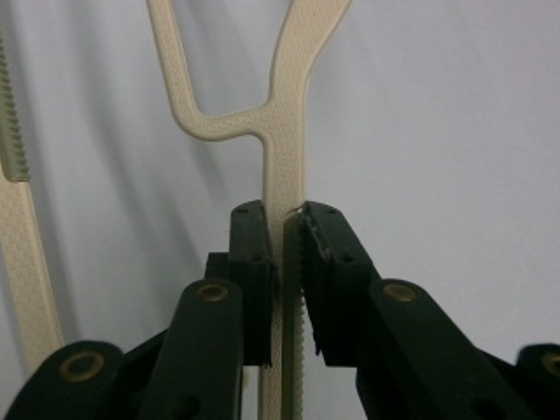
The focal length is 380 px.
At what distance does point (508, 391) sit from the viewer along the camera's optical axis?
0.165 feet

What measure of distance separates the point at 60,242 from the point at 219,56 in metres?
0.09

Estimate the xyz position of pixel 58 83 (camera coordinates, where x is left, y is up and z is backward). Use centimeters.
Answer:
(7.5, 4.3, -12.2)

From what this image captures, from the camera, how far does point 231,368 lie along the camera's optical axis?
51 millimetres

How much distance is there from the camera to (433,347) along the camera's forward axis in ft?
0.19

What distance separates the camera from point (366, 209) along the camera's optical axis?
6.74 inches

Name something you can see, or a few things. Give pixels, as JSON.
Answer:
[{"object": "hanger", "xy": [286, 132]}]

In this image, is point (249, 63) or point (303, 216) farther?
point (249, 63)

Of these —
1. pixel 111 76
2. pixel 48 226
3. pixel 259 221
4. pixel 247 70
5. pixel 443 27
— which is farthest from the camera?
pixel 443 27

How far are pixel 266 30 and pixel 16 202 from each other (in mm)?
120

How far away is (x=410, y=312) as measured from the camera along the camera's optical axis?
0.213 feet

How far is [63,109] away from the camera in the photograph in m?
0.12

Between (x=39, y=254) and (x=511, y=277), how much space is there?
215 millimetres

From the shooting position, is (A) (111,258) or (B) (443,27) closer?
(A) (111,258)

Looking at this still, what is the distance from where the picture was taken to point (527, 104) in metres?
0.24

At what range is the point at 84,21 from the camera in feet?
0.42

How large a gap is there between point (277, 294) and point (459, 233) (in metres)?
0.14

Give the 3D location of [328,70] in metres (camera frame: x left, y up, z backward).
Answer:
(-0.021, 0.063, -0.174)
